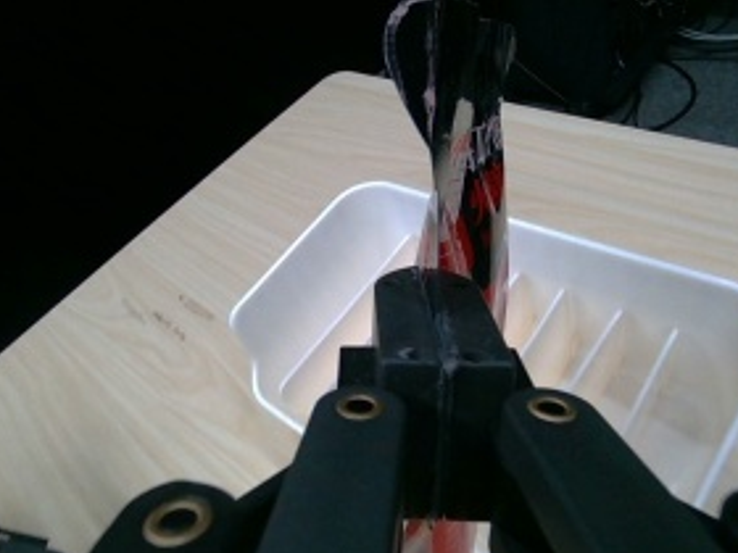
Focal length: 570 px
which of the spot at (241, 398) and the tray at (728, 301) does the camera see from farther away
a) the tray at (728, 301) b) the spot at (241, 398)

b

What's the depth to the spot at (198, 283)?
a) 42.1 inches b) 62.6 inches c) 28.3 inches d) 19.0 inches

d

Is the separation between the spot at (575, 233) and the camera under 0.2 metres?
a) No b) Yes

a

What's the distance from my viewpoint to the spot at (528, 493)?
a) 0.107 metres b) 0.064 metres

b

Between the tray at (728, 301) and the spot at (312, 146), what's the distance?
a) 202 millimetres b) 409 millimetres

b

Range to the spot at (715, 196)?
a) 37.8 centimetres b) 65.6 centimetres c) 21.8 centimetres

a

